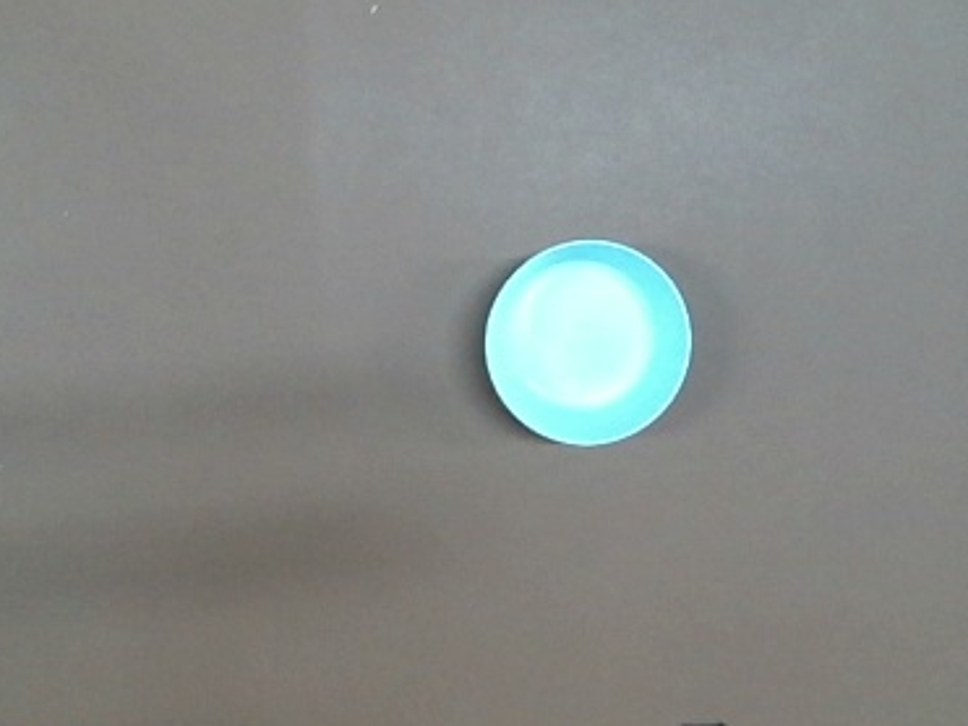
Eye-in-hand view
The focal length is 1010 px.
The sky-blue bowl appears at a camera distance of 63cm.
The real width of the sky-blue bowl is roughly 13cm.
